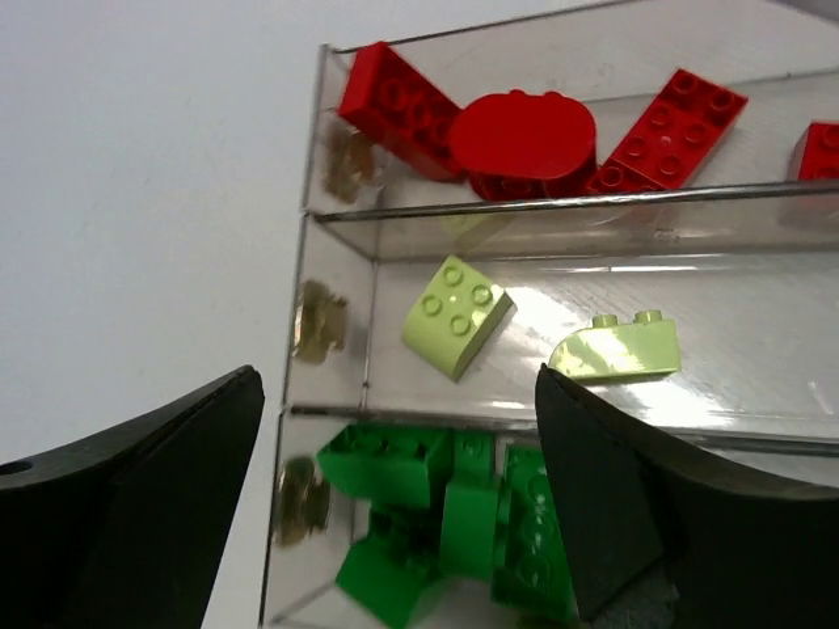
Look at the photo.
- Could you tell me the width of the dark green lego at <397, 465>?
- 0.031m
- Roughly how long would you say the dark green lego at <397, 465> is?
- 0.054m
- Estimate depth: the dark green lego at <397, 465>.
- 0.195m
